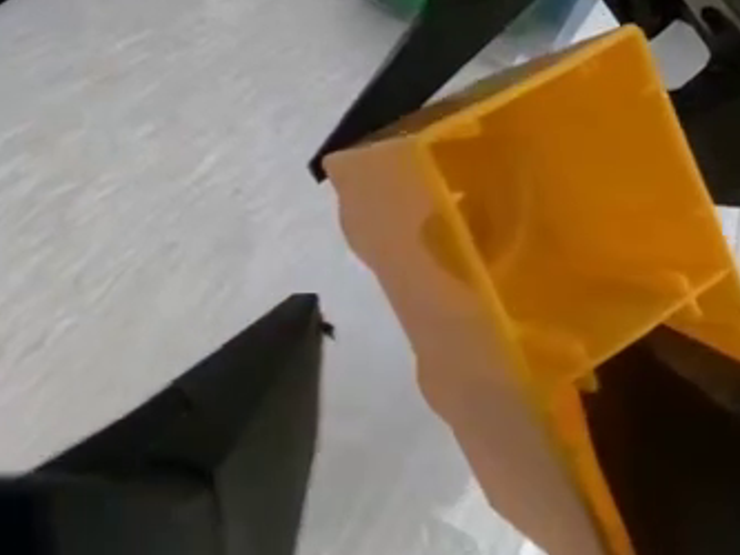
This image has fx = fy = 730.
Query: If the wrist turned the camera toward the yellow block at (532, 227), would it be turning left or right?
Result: Right
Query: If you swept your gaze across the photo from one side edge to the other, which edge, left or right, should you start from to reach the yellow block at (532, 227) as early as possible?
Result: Right
